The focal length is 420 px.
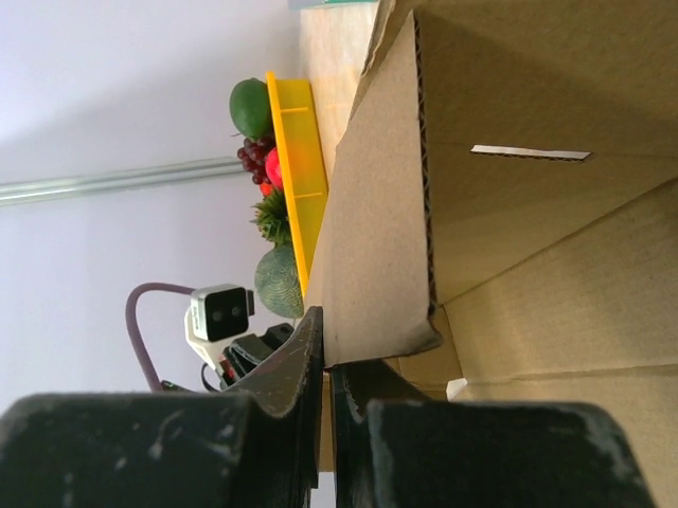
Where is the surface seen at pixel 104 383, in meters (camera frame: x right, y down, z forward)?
(-0.420, 0.226, 0.736)

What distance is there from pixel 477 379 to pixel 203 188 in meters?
0.778

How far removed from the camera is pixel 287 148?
577 millimetres

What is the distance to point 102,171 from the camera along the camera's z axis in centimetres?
84.5

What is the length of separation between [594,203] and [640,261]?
0.072 feet

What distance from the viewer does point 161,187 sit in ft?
2.878

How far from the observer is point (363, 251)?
9.0cm

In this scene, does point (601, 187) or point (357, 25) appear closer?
point (601, 187)

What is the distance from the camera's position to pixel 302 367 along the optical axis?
3.52 inches

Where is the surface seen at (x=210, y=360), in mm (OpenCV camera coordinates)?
(-101, 80, 324)

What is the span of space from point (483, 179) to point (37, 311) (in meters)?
0.895

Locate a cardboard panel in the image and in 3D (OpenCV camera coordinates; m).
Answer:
[370,243], at (0.006, -0.003, 0.086)

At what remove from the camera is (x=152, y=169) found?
2.833 feet

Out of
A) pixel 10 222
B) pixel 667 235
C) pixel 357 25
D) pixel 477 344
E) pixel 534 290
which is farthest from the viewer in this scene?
pixel 10 222

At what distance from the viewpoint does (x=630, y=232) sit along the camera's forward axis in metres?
0.128

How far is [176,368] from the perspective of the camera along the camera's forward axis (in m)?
0.758

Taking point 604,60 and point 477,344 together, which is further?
point 477,344
